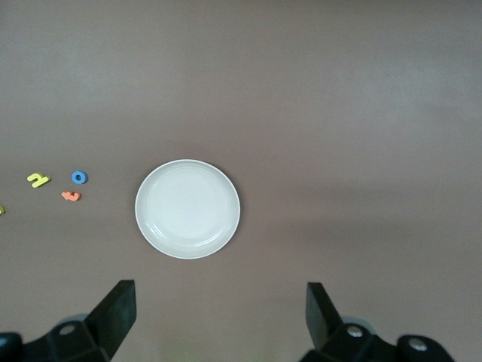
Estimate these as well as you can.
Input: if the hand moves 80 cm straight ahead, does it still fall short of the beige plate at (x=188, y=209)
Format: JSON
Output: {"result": false}
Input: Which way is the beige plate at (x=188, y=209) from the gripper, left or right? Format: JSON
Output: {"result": "left"}
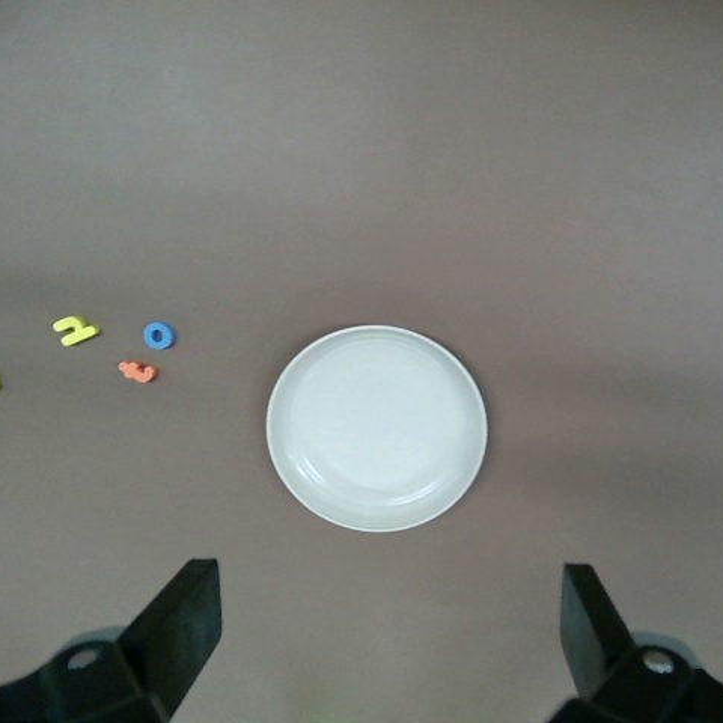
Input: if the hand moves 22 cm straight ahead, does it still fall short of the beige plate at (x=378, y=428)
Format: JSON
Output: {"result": true}
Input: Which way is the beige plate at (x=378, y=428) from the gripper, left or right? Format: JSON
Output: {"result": "left"}
